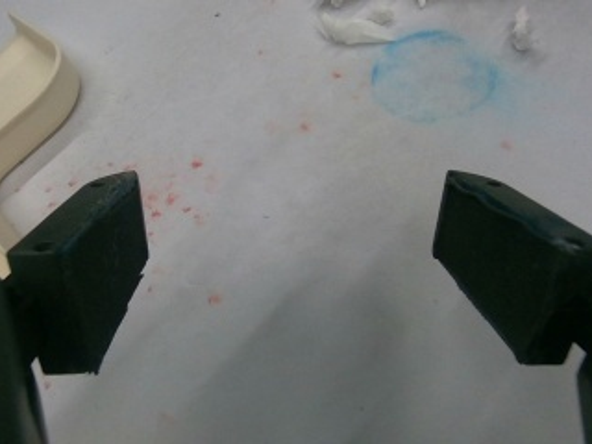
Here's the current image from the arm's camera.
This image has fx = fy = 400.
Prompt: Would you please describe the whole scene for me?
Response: Two dark gripper fingers reach in from the left and right over a pale surface marked with small red spots and a blue ring. A few crumpled white scraps lie near the top edge. Part of a smooth, curved cream object is visible at the upper left.

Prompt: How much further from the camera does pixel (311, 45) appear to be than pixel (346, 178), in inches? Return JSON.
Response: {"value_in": 1.5}

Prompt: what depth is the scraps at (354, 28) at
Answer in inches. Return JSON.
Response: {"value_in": 7.1}

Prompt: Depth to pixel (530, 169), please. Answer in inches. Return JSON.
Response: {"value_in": 5.3}

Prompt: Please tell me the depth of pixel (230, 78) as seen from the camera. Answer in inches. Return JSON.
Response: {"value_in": 7.2}

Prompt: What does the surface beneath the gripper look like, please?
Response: A flat, whitish-grey surface with coloured stains

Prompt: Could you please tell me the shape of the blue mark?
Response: A rough circle or oval

